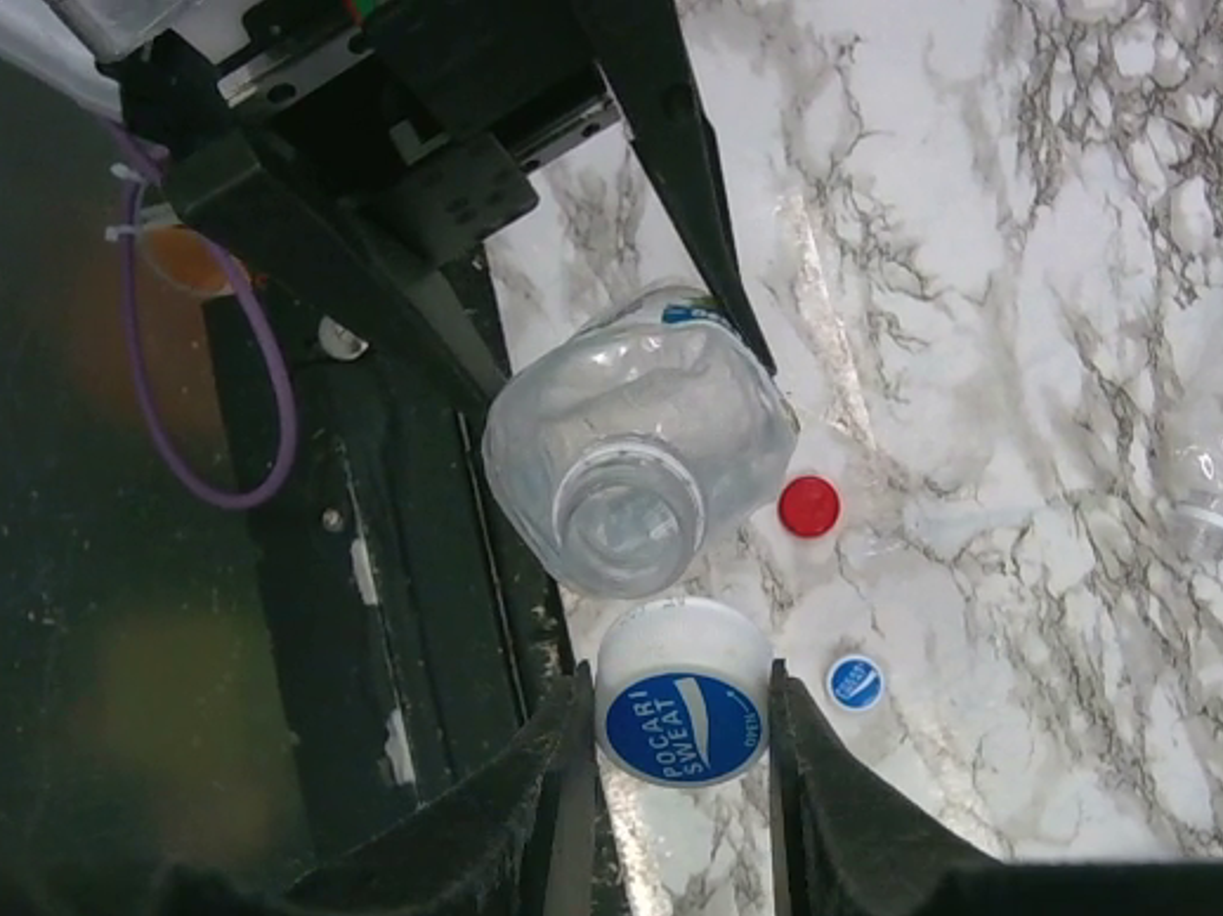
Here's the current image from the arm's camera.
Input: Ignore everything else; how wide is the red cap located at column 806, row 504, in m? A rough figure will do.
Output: 0.03 metres.
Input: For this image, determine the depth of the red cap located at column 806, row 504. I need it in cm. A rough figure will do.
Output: 48 centimetres.
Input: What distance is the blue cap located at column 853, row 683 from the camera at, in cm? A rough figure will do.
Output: 47 centimetres.
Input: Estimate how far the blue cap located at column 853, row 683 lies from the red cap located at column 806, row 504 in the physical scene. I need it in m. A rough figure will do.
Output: 0.09 metres.
